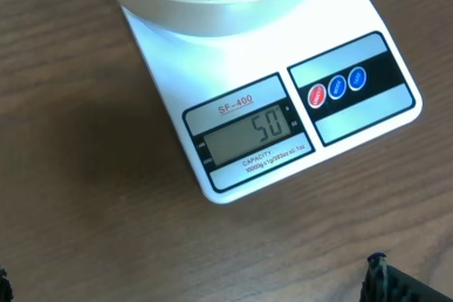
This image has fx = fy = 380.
For a two-finger grasp, how wide is the grey display? Roughly is fine. Say it as you would aloud. two centimetres
how far away is the blue MODE button located at x=356, y=79 from the scale located at x=283, y=93
Roughly is fine. Say it as you would aloud. five centimetres
How big is the grey display along its longest side? Roughly is fine. Say it as you would aloud. five centimetres
